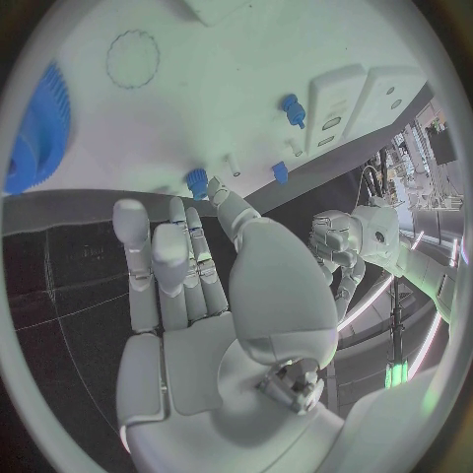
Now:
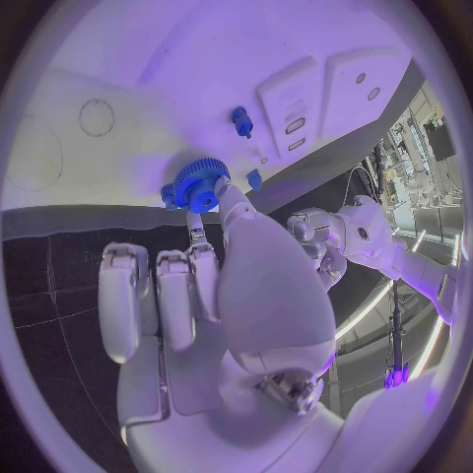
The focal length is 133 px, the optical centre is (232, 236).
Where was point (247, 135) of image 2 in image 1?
[301, 125]
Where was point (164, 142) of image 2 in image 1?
[207, 116]
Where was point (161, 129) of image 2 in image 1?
[209, 98]
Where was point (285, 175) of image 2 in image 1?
[302, 170]
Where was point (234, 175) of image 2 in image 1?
[259, 167]
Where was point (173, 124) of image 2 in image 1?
[225, 96]
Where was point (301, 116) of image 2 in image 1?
[339, 115]
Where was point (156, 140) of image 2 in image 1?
[199, 111]
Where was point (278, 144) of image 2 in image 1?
[312, 138]
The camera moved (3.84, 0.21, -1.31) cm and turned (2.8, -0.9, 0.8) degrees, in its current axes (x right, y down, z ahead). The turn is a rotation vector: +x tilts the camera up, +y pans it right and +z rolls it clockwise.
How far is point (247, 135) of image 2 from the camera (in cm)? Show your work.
Same point in image 1: (301, 125)
Lens distortion: too large to triangulate
Depth by eye ≈ 9.4 cm
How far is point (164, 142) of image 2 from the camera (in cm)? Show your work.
Same point in image 1: (207, 116)
Lens distortion: too large to triangulate
Depth by eye ≈ 8.7 cm
